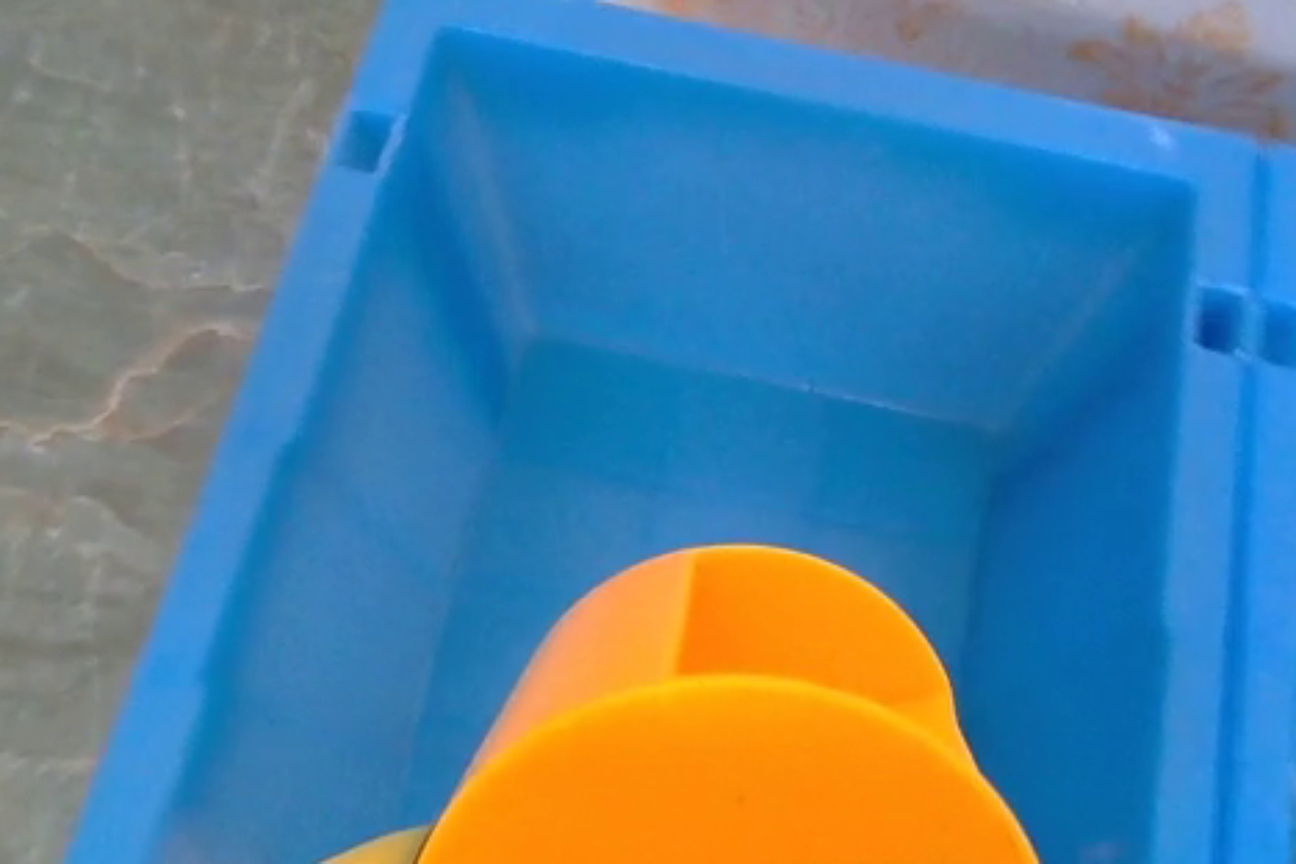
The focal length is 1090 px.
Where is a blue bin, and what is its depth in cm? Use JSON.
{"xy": [643, 286], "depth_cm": 25.1}
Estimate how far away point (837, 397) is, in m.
0.284
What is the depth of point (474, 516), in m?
0.267
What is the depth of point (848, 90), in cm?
18.4
